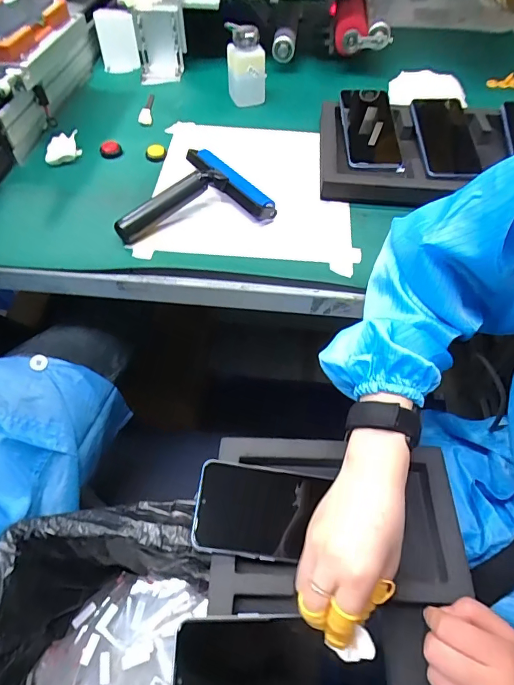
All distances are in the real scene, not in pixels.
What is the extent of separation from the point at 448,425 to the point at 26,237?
0.574 m

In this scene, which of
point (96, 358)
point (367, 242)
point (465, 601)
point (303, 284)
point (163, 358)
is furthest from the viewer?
point (163, 358)

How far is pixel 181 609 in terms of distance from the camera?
21.11 inches

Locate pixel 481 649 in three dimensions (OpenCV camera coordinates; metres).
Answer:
(0.156, 0.214, 0.293)

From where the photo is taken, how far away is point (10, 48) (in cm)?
54.6

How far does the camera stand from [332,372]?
14.93 inches

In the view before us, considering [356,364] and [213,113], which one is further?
[213,113]

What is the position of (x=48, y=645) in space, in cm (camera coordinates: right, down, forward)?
(-24.3, 35.3, 49.2)

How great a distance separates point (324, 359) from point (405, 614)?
222mm

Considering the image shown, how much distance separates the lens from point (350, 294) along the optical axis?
0.476 meters

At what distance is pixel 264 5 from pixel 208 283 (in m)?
0.821

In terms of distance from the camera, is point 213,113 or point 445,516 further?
point 213,113

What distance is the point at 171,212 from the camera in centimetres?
54.5

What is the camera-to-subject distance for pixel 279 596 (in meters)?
0.351

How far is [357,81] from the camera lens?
0.810 meters

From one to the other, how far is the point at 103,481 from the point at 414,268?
0.879 meters

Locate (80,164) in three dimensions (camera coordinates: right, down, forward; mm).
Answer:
(-269, -271, 641)

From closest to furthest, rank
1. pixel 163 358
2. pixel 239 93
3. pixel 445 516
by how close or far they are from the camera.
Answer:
pixel 445 516 → pixel 239 93 → pixel 163 358

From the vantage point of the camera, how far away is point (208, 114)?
0.782 metres

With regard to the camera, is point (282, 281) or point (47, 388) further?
point (47, 388)

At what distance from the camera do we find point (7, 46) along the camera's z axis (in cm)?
54.3

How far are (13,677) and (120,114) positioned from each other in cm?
78.6

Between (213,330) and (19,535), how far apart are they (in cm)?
51.2
